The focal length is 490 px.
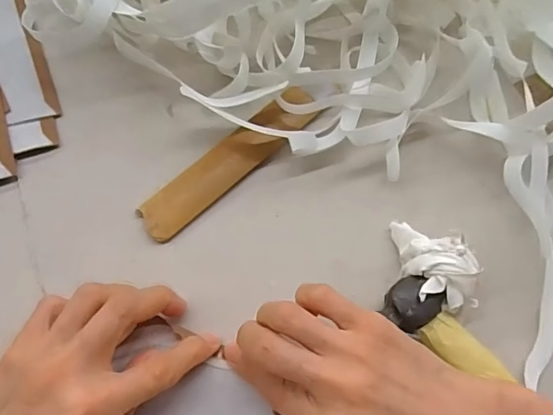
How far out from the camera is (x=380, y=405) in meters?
0.229

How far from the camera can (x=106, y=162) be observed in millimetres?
341

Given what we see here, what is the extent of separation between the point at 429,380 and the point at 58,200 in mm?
253

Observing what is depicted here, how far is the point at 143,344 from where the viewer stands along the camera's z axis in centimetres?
29.4

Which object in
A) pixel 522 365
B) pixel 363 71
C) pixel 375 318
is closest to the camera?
pixel 375 318

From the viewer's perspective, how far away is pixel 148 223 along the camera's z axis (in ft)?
1.047

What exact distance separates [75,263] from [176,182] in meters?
0.082

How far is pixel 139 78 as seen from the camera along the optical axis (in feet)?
1.212

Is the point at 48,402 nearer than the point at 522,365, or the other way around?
the point at 48,402

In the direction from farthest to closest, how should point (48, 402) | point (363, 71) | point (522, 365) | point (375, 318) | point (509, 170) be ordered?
1. point (363, 71)
2. point (509, 170)
3. point (522, 365)
4. point (375, 318)
5. point (48, 402)

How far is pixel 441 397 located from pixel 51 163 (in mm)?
283

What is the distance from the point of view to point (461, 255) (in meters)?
0.293

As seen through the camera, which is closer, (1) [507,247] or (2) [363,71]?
(1) [507,247]

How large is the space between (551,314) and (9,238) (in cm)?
34.4

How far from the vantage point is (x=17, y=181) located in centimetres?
33.4

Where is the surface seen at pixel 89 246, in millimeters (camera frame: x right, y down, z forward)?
(-119, 25, 315)

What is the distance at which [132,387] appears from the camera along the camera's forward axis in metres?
0.240

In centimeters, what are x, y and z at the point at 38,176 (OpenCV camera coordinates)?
(-16.2, -2.1, 33.6)

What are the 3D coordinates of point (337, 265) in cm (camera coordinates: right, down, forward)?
(3.9, 3.7, 31.8)

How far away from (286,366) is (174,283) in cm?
10.2

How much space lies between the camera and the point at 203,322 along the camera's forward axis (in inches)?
11.83

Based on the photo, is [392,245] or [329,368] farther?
[392,245]

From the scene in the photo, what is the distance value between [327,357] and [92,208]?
18.6cm
